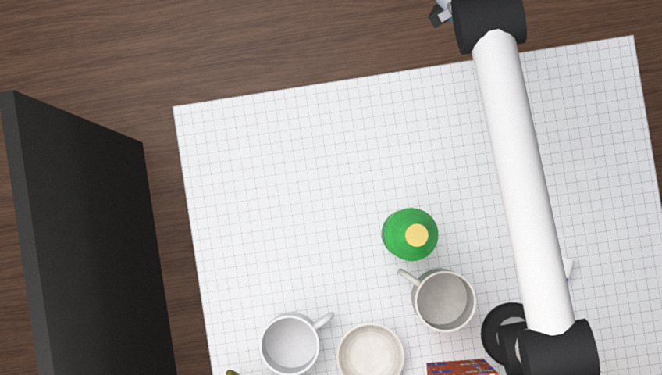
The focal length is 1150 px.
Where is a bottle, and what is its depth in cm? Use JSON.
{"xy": [410, 233], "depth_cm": 153.0}
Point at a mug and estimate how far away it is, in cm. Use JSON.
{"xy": [291, 342], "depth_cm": 182.4}
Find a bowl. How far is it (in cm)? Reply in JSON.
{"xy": [370, 351], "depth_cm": 182.2}
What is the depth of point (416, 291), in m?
1.732
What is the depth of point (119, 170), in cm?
214.3
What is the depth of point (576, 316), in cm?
182.3
